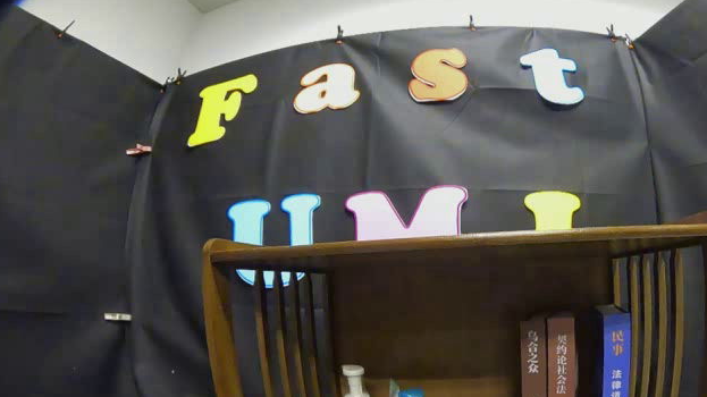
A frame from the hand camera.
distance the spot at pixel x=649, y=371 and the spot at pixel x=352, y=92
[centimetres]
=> 119.2 centimetres
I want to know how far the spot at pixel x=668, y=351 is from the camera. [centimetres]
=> 29.9 centimetres
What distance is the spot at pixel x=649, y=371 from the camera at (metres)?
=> 0.339 metres
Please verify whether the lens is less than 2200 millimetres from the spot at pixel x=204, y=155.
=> Yes
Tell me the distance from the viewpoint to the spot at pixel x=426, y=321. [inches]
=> 24.3 inches
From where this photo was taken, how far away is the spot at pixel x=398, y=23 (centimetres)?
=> 132.4 centimetres
